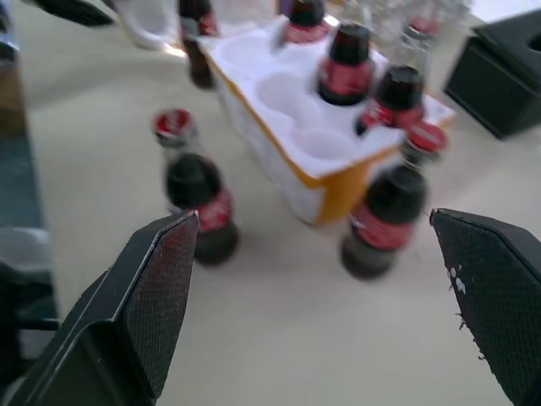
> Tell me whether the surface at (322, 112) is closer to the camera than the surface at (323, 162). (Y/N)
N
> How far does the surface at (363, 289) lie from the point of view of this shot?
Approx. 33.5 cm
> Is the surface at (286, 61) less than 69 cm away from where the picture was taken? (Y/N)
Y
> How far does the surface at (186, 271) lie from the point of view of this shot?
Approx. 8.9 cm
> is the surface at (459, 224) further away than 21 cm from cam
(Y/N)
N
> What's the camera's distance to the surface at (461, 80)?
Approx. 45.6 cm
